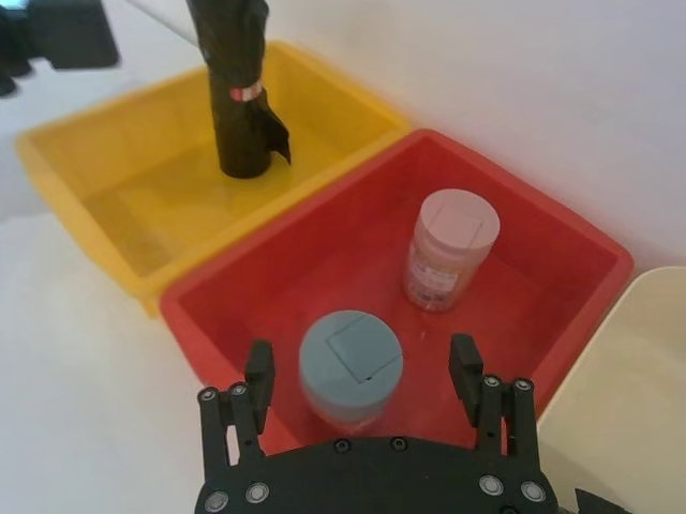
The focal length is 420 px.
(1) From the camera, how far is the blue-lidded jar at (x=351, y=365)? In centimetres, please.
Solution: Around 19.4 centimetres
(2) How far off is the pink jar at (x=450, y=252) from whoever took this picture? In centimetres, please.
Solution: Around 25.0 centimetres
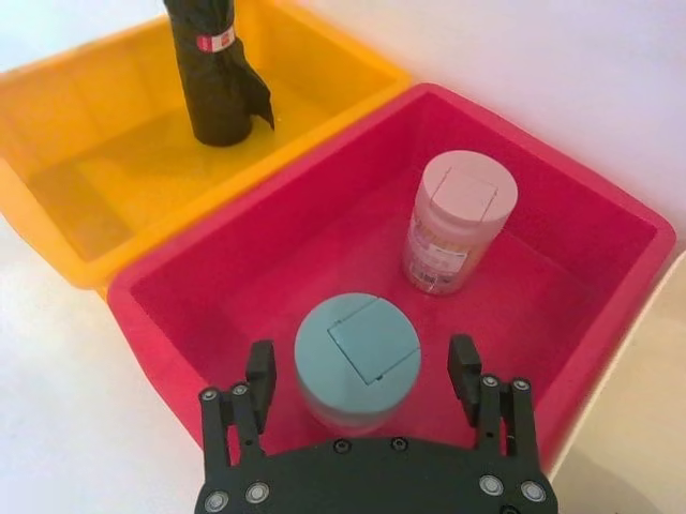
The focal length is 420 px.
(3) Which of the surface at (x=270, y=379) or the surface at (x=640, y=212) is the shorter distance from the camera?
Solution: The surface at (x=270, y=379)
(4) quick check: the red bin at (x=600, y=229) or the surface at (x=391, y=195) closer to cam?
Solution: The red bin at (x=600, y=229)
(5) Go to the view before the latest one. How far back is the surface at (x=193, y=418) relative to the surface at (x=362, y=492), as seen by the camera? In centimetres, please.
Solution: Around 15.9 centimetres
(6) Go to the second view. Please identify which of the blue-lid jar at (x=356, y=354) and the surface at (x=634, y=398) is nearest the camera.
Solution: The blue-lid jar at (x=356, y=354)
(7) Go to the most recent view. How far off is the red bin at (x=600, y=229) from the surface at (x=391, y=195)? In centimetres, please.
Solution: Around 13.7 centimetres
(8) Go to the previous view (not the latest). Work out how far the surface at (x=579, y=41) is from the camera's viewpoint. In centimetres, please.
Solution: Around 24.6 centimetres
